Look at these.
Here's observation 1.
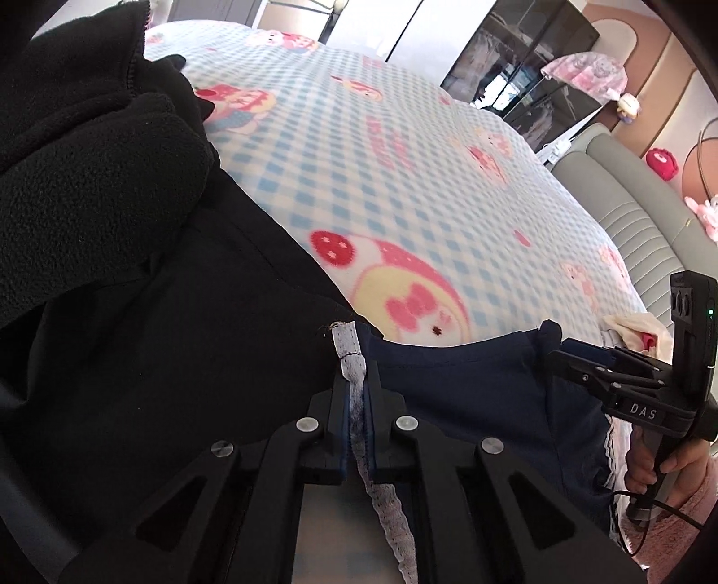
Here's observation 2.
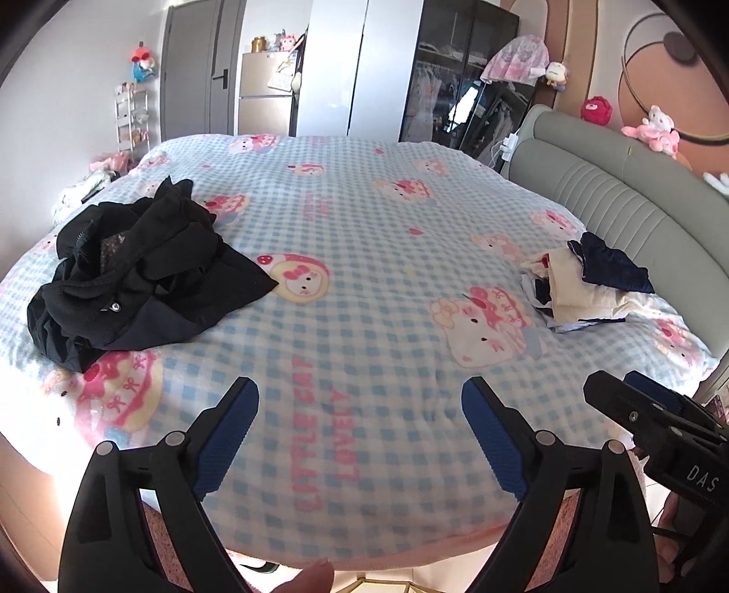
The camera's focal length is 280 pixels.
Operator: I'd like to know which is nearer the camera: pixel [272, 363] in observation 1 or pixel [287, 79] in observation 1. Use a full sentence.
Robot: Out of pixel [272, 363] in observation 1 and pixel [287, 79] in observation 1, closest to the camera is pixel [272, 363] in observation 1.
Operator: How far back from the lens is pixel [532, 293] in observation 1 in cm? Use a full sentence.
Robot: Along the camera's viewing axis, pixel [532, 293] in observation 1 is 28.4 cm out.
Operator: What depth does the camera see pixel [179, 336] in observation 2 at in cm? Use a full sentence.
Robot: Pixel [179, 336] in observation 2 is at a depth of 29.3 cm.
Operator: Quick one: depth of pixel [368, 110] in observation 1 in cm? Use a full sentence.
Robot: By my estimate, pixel [368, 110] in observation 1 is 41.7 cm from the camera.
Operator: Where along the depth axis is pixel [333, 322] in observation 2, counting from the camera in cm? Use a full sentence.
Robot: The distance from the camera to pixel [333, 322] in observation 2 comes out to 38.0 cm.
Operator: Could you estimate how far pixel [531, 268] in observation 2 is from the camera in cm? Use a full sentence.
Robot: Pixel [531, 268] in observation 2 lies at roughly 51.7 cm from the camera.
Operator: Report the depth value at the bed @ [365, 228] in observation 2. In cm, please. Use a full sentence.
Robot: The camera sees the bed @ [365, 228] in observation 2 at a depth of 62.0 cm.
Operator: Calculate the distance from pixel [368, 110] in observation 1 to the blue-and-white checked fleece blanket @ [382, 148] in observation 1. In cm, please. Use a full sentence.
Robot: The direct distance between pixel [368, 110] in observation 1 and the blue-and-white checked fleece blanket @ [382, 148] in observation 1 works out to 15.7 cm.
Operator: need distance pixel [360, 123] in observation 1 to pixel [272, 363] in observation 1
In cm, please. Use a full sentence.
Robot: Between pixel [360, 123] in observation 1 and pixel [272, 363] in observation 1, the distance is 39.4 cm.
